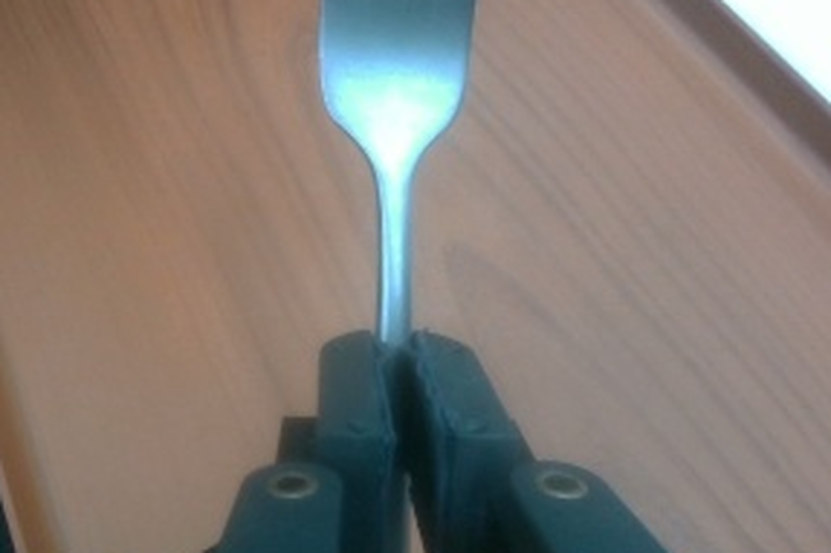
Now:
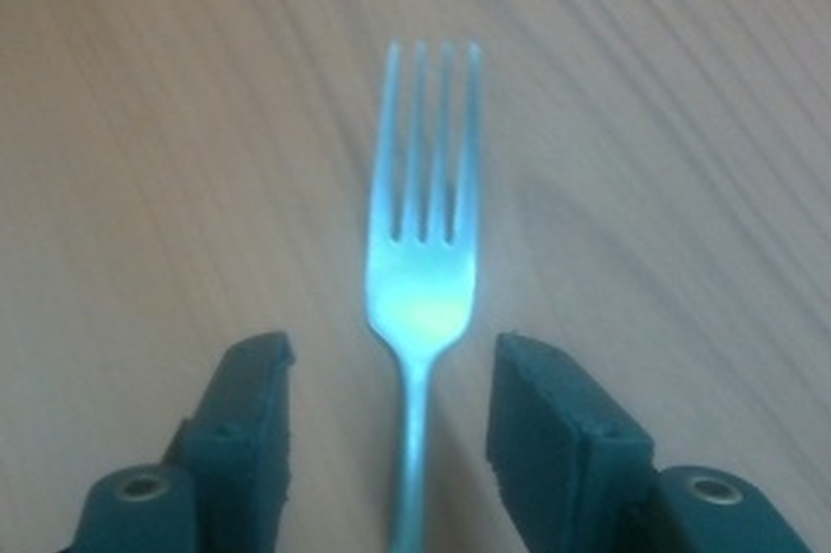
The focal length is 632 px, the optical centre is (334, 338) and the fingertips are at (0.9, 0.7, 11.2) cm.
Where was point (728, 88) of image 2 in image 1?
[596, 173]
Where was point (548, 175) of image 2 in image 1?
[467, 241]
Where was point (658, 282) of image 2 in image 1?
[551, 315]
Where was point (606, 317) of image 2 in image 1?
[513, 343]
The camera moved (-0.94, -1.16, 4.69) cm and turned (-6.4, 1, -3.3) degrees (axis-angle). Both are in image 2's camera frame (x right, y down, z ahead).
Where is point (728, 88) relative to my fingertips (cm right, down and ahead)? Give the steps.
Same point in image 1: (596, 173)
Lens distortion: small
Corrected for the turn = (596, 173) rotated by (6.4, -1, 3.3) degrees = (603, 112)
Parallax in x = 603 - 728 = -125 px
Pixels from centre = 603 - 334 = 269 px
Depth = (focal length × move right - pixels from centre × move ahead) / parallax = (632 × (-0.94) - 269 × 4.69) / (-125) = (-594.08 - 1261.61) / (-125) = -1855.69 / (-125) = 14.8 cm
Right of the camera = (x - centre x) × depth / focal length = (728 - 334) × 14.8 / 632 = 9.2 cm
Down from the camera = (y - centre y) × depth / focal length = (88 - 338) × 14.8 / 632 = -5.9 cm
From the fingertips = (right, down, depth) - fingertips = (9.2, -5.9, 14.8) - (0.9, 0.7, 11.2) = (8.3, -6.6, 3.6) cm
Between the fingers? no
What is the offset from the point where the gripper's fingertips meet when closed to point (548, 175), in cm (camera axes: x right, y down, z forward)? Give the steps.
Same point in image 1: (467, 241)
Lens distortion: small
Corrected for the turn = (467, 241) rotated by (6.4, -1, 3.3) degrees = (466, 175)
Parallax in x = 466 - 548 = -82 px
Pixels from centre = 466 - 334 = 132 px
Depth = (focal length × move right - pixels from centre × move ahead) / parallax = (632 × (-0.94) - 132 × 4.69) / (-82) = (-594.08 - 619.08) / (-82) = -1213.16 / (-82) = 14.8 cm
Right of the camera = (x - centre x) × depth / focal length = (548 - 334) × 14.8 / 632 = 5.0 cm
Down from the camera = (y - centre y) × depth / focal length = (175 - 338) × 14.8 / 632 = -3.8 cm
From the fingertips = (right, down, depth) - fingertips = (5.0, -3.8, 14.8) - (0.9, 0.7, 11.2) = (4.1, -4.5, 3.6) cm
Between the fingers? no
